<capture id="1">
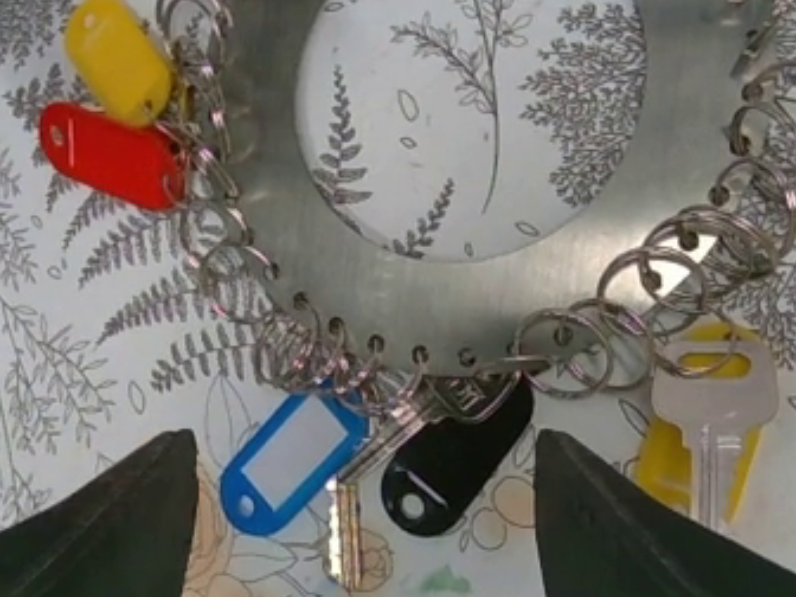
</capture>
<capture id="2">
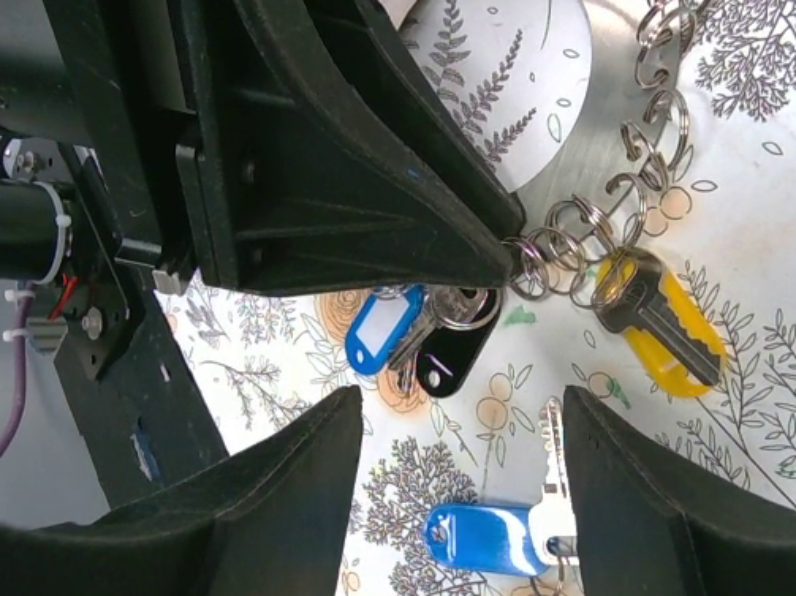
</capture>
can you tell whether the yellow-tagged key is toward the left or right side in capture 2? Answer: Right.
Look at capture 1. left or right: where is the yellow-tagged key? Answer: Left.
